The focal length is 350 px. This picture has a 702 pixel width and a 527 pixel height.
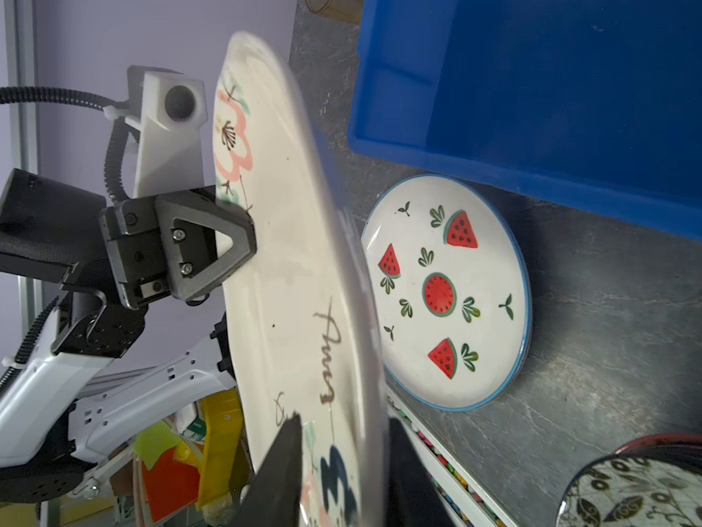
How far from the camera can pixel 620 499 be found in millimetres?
178

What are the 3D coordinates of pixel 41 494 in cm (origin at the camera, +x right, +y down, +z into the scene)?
(-33.4, 23.2, 38.5)

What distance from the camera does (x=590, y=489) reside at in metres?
0.180

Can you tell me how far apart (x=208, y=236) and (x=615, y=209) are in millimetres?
231

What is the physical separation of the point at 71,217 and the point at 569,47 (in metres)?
0.386

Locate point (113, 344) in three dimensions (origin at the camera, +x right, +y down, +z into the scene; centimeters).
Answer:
(-21.6, 6.8, 31.7)

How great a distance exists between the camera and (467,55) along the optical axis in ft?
1.049

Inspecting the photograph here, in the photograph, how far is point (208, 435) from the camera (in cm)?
78.9

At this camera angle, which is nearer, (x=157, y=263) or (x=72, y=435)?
(x=157, y=263)

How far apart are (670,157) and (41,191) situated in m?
0.414

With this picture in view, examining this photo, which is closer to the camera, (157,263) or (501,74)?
(157,263)

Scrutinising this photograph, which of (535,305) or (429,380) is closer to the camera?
(535,305)

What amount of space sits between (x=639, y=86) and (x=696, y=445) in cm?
19.3

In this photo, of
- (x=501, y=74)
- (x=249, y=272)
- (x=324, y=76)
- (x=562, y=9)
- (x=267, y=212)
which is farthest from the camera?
(x=324, y=76)

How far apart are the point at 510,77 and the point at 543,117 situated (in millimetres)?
47

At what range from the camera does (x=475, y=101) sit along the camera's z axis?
315 millimetres

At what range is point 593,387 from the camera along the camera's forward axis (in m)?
0.263

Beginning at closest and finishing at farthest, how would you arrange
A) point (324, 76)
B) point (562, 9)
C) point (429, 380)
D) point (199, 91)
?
point (199, 91)
point (562, 9)
point (429, 380)
point (324, 76)

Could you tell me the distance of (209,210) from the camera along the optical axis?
0.204 m

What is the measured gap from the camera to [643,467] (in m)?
0.159

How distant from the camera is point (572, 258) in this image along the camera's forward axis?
0.878 feet

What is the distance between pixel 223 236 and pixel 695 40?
0.299m

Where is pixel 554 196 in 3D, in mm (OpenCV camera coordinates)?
(104, -33, 182)
